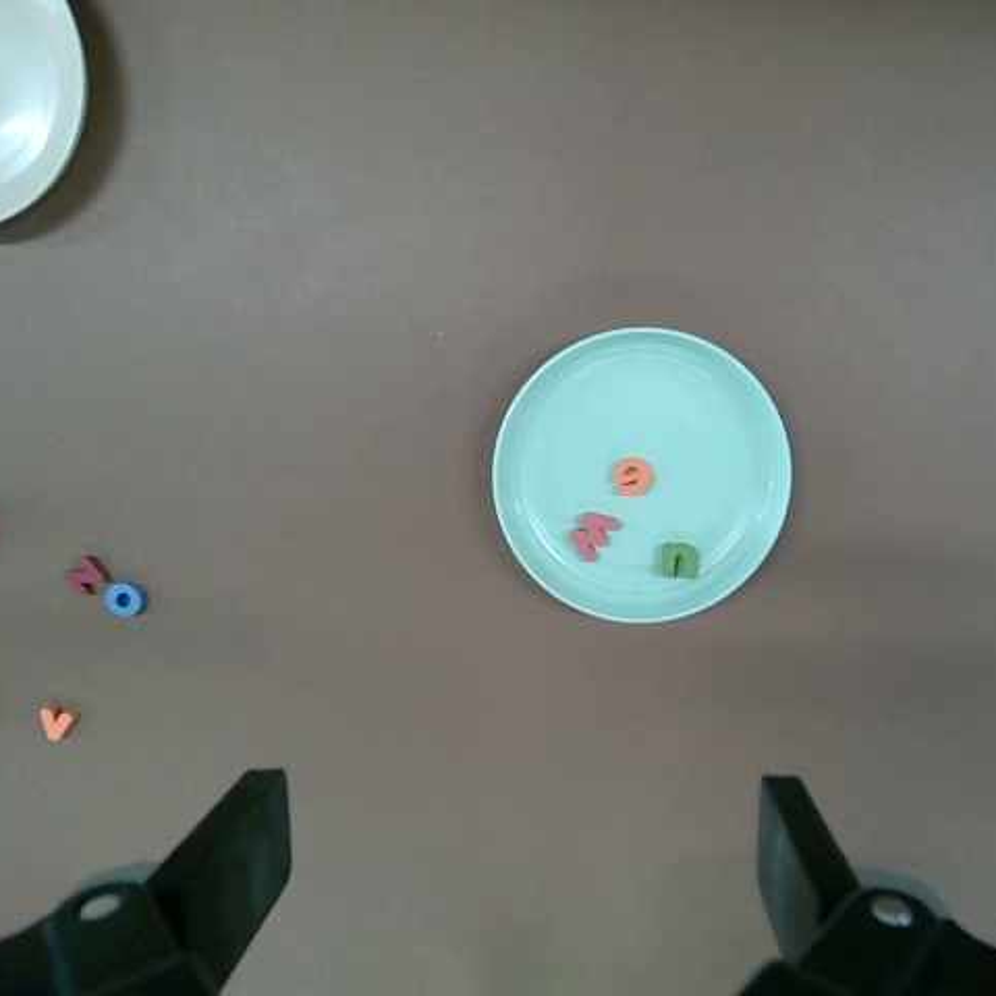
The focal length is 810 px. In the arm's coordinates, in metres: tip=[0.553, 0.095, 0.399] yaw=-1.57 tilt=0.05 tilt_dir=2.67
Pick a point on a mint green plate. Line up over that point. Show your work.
Mint green plate: pixel (658, 395)
Spot straight below the gripper: (574, 497)
Gap right in the picture ≈ 0.058 m
Gap up in the picture ≈ 0.070 m
Picture right, in the arm's axes = (cos(yaw), sin(yaw)) = (cos(-1.57), sin(-1.57)) = (0.001, -1.000)
Picture up, in the arm's axes = (-sin(yaw), cos(yaw)) = (1.000, 0.001)
Move = gap right × picture right + gap up × picture up = 0.058 × (0.001, -1.000) + 0.070 × (1.000, 0.001) = (0.070, -0.058) m
Goal = tip + move = (0.553, 0.095) + (0.070, -0.058) = (0.623, 0.037) m
Length of the move = √(0.070² + (-0.058)²) = 0.091 m
Lined up before the move (within 0.02 m)? 0.091 ≥ 0.02, so no
